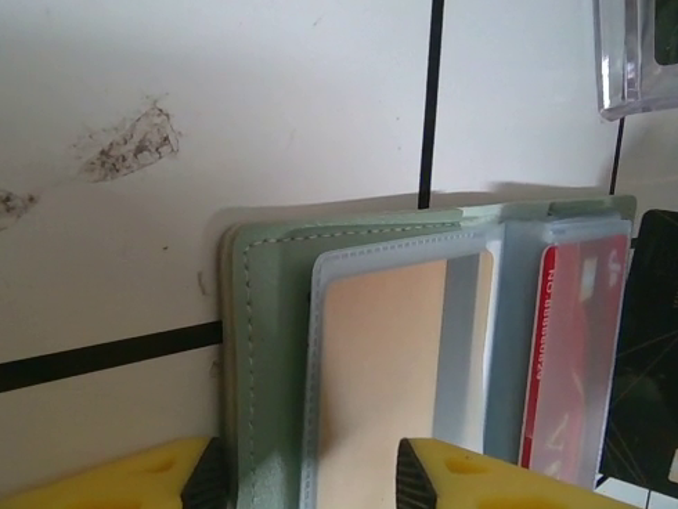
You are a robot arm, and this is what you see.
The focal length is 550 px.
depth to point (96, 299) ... 7.4 cm
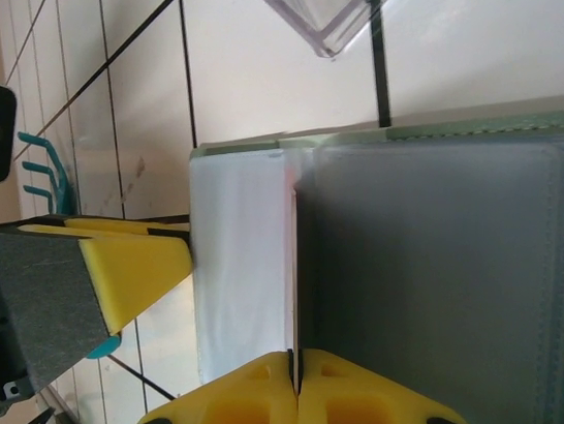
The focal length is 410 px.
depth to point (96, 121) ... 28.4 cm
